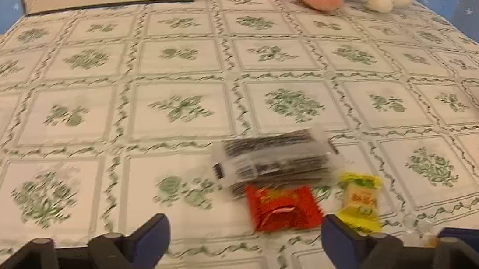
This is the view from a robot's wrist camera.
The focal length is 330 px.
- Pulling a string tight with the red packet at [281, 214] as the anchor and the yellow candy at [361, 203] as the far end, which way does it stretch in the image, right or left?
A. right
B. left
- A
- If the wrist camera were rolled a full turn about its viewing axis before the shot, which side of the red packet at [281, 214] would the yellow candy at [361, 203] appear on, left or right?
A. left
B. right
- B
